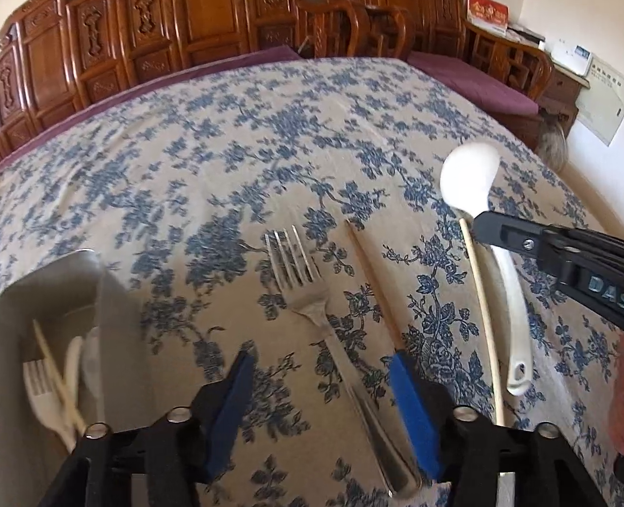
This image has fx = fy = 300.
* **the spot at column 334, row 88 depth (from camera):** 16 inches.
* **depth order the spot at column 433, row 351 vs the spot at column 275, row 82 - farther:** The spot at column 275, row 82.
* **d(the spot at column 171, row 105, the spot at column 334, row 88):** 10 inches.
* **direct distance the spot at column 91, row 171–the spot at column 304, row 492:** 16 inches.
* **distance camera to the spot at column 304, row 492:** 4 inches.
